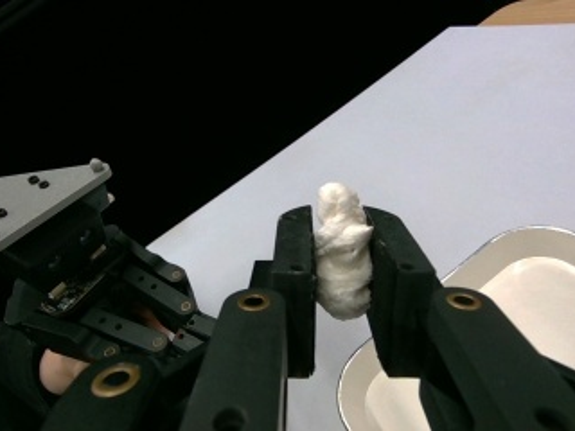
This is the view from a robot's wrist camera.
Operator: Based on this photo, what's the distance between the cotton ball at (345, 261) and the spot at pixel (406, 401)?
[A] 4.3 centimeters [B] 6.4 centimeters [C] 9.4 centimeters [D] 14.0 centimeters
Robot: D
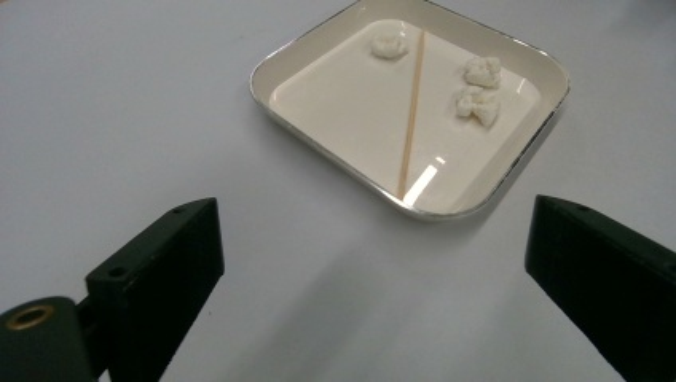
Operator: Based on this photo, what's the distance between the spot at pixel (415, 249) and the thin wooden stick at (412, 115)?
[A] 4.6 centimeters [B] 8.6 centimeters [C] 16.2 centimeters
Robot: B
